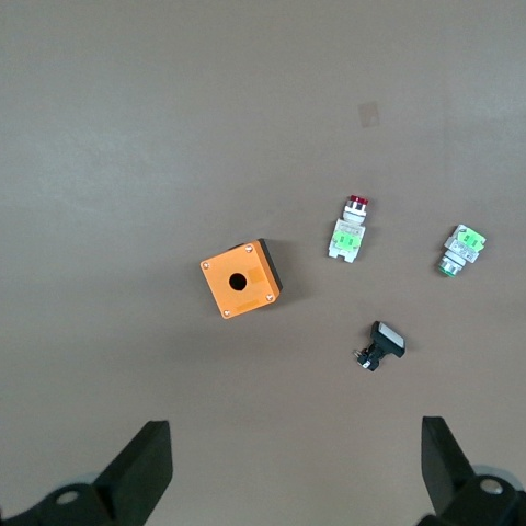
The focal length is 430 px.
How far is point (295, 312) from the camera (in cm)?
58.3
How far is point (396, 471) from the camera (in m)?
0.620
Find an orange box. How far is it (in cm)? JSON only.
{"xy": [242, 279], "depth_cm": 52.3}
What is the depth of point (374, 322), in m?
0.578
